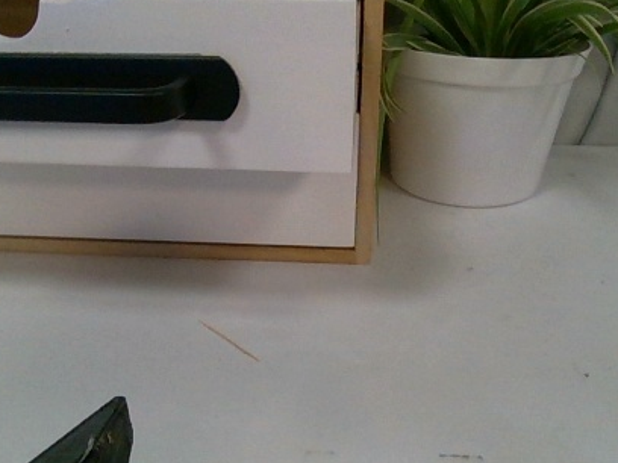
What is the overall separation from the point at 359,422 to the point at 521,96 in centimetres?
29.7

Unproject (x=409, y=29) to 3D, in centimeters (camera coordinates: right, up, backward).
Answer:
(8.1, 16.1, -49.4)

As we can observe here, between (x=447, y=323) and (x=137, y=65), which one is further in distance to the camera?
(x=447, y=323)

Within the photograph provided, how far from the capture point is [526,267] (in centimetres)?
44.8

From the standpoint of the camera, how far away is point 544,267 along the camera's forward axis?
44.8cm

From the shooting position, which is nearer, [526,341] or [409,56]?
[526,341]

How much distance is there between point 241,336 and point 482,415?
151 millimetres

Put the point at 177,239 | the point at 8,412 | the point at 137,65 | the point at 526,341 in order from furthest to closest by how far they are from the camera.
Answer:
the point at 177,239
the point at 526,341
the point at 8,412
the point at 137,65

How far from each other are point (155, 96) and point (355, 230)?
0.213 meters

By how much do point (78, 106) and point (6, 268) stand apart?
235 mm

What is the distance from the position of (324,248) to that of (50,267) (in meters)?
0.206

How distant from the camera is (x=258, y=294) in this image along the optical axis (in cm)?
41.4

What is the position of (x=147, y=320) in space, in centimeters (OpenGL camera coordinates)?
(-10.5, -5.8, -39.2)

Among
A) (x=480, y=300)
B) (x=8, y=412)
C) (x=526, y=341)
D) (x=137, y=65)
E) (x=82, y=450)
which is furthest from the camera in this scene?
(x=480, y=300)

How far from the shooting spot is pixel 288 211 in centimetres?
43.3

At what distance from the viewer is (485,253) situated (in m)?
0.466

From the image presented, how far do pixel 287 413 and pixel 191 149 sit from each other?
5.72 inches

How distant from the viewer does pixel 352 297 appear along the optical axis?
1.351 ft

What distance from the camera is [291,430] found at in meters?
0.304

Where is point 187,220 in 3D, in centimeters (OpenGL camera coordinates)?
(-8.9, 0.8, -44.5)

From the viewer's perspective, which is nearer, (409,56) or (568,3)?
(568,3)

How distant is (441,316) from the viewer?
1.284 feet

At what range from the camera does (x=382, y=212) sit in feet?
1.735
